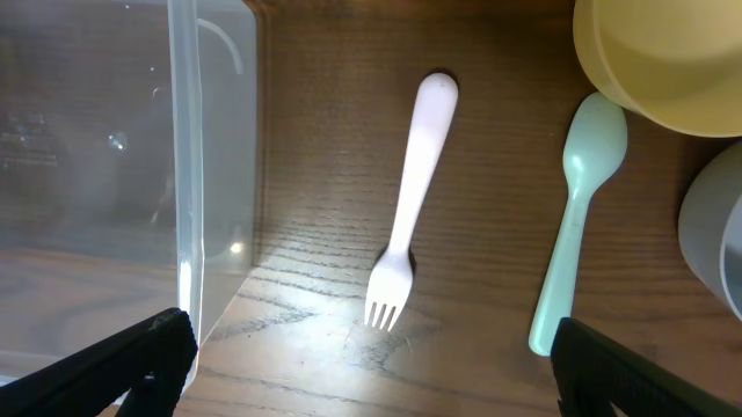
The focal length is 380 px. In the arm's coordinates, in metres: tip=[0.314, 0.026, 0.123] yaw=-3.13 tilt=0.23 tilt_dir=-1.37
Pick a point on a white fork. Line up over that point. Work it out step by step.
White fork: at (408, 198)
Spot straight below the gripper: (378, 220)
Offset right in the picture ≈ 0.017 m
Offset up in the picture ≈ 0.014 m
Picture right, in the arm's axes = (cos(yaw), sin(yaw)) = (cos(-3.13), sin(-3.13)) = (-1.000, -0.012)
Picture up, in the arm's axes = (-sin(yaw), cos(yaw)) = (0.012, -1.000)
Move = offset right * picture right + offset up * picture up = 0.017 * (-1.000, -0.012) + 0.014 * (0.012, -1.000) = (-0.017, -0.014) m
New position = tip + move = (0.314, 0.026) + (-0.017, -0.014) = (0.297, 0.012) m
Length of the move = sqrt((-0.017)^2 + (-0.014)^2) = 0.022 m
Lined up already (within 0.02 m)? 0.022 >= 0.02, so no
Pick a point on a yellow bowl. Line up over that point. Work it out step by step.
Yellow bowl: at (661, 58)
Spot straight below the gripper: (378, 220)
Offset right in the picture ≈ 0.148 m
Offset up in the picture ≈ 0.090 m
Picture right, in the arm's axes = (cos(yaw), sin(yaw)) = (cos(-3.13), sin(-3.13)) = (-1.000, -0.012)
Picture up, in the arm's axes = (-sin(yaw), cos(yaw)) = (0.012, -1.000)
Move = offset right * picture right + offset up * picture up = 0.148 * (-1.000, -0.012) + 0.090 * (0.012, -1.000) = (-0.147, -0.092) m
New position = tip + move = (0.314, 0.026) + (-0.147, -0.092) = (0.167, -0.066) m
Length of the move = sqrt((-0.147)^2 + (-0.092)^2) = 0.173 m
Lined up already (within 0.02 m)? 0.173 >= 0.02, so no
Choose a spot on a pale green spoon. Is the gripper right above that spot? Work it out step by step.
Pale green spoon: at (576, 220)
Spot straight below the gripper: (378, 220)
Offset right in the picture ≈ 0.113 m
Offset up in the picture ≈ 0.003 m
Picture right, in the arm's axes = (cos(yaw), sin(yaw)) = (cos(-3.13), sin(-3.13)) = (-1.000, -0.012)
Picture up, in the arm's axes = (-sin(yaw), cos(yaw)) = (0.012, -1.000)
Move = offset right * picture right + offset up * picture up = 0.113 * (-1.000, -0.012) + 0.003 * (0.012, -1.000) = (-0.113, -0.004) m
New position = tip + move = (0.314, 0.026) + (-0.113, -0.004) = (0.201, 0.022) m
Length of the move = sqrt((-0.113)^2 + (-0.004)^2) = 0.113 m
Lined up (within 0.02 m)? 0.113 >= 0.02, so no
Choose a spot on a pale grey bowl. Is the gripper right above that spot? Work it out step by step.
Pale grey bowl: at (717, 232)
Spot straight below the gripper: (378, 220)
Offset right in the picture ≈ 0.160 m
Offset up in the picture ≈ 0.006 m (as if seen from straight overhead; perspective puts the point's pixel below the landing spot)
Picture right, in the arm's axes = (cos(yaw), sin(yaw)) = (cos(-3.13), sin(-3.13)) = (-1.000, -0.012)
Picture up, in the arm's axes = (-sin(yaw), cos(yaw)) = (0.012, -1.000)
Move = offset right * picture right + offset up * picture up = 0.160 * (-1.000, -0.012) + 0.006 * (0.012, -1.000) = (-0.160, -0.008) m
New position = tip + move = (0.314, 0.026) + (-0.160, -0.008) = (0.154, 0.018) m
Length of the move = sqrt((-0.160)^2 + (-0.008)^2) = 0.160 m
Lined up (within 0.02 m)? 0.160 >= 0.02, so no
